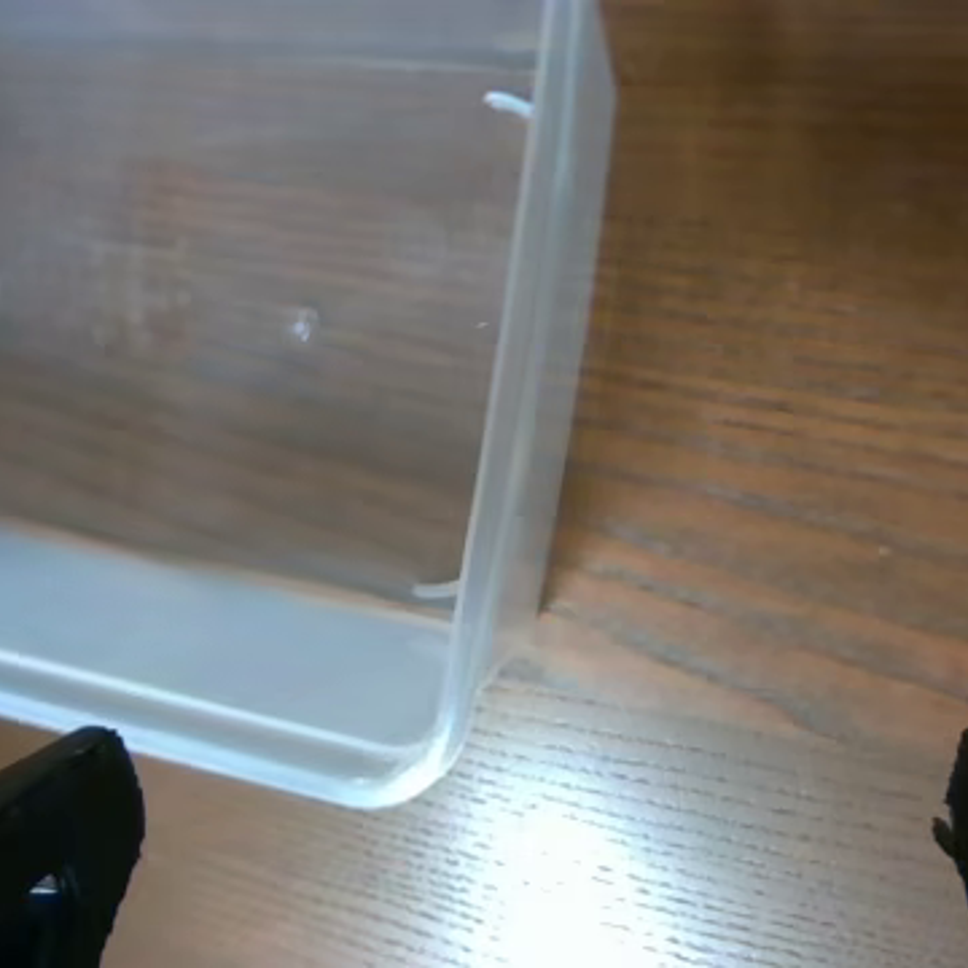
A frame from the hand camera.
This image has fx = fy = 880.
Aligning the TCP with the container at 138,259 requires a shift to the left.
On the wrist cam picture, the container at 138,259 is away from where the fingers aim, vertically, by 1.9 centimetres up.
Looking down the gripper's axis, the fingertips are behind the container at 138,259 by 21.4 centimetres.
